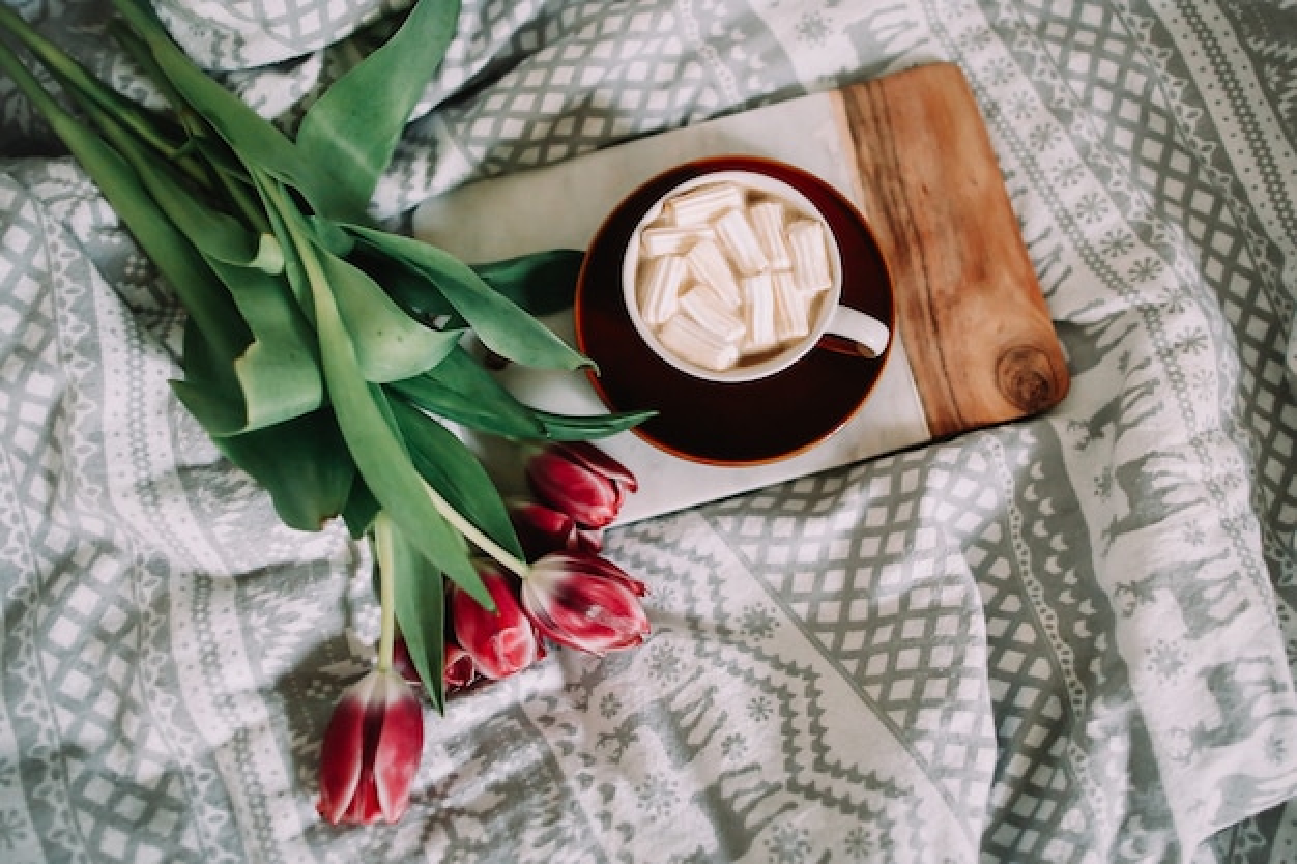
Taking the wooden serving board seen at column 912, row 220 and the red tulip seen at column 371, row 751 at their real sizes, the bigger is the wooden serving board.
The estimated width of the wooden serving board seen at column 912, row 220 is 19 cm.
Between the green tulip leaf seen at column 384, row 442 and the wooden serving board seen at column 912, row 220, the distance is 31 cm.
